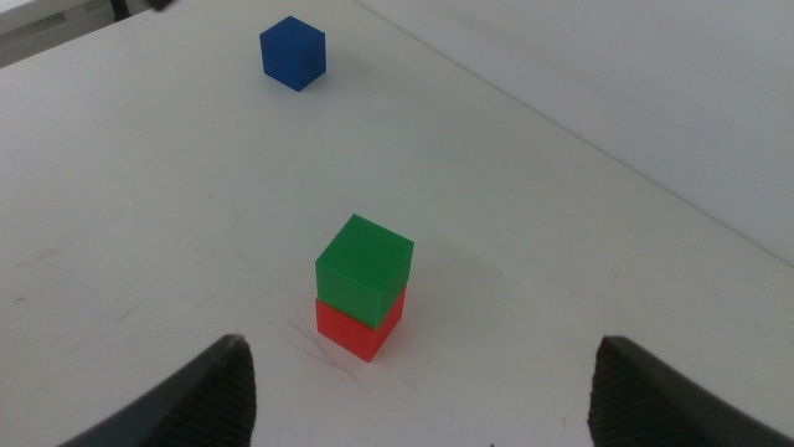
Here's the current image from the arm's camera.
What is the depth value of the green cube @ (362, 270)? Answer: 37.8cm from the camera.
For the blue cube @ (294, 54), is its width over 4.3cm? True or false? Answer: True
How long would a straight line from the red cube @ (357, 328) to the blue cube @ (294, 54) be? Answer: Close to 32.1cm.
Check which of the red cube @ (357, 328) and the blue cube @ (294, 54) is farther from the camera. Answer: It's the blue cube.
